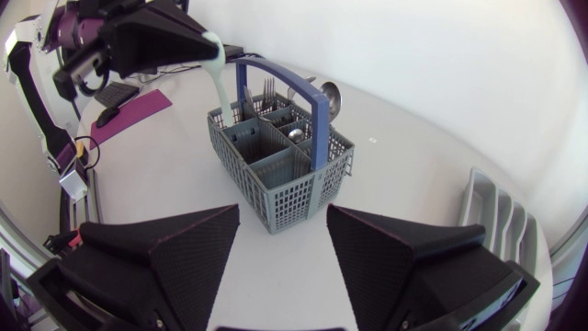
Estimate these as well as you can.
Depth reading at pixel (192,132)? 515 millimetres.
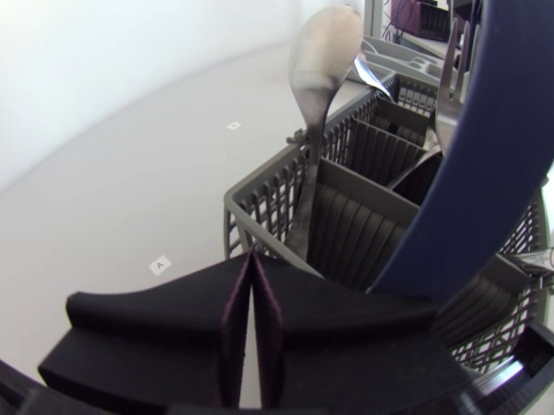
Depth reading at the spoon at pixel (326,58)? 106 millimetres.
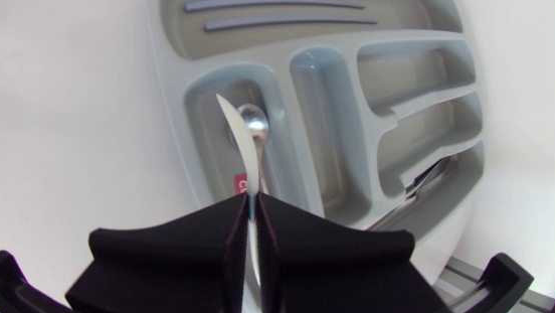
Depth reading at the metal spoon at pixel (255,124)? 152 millimetres.
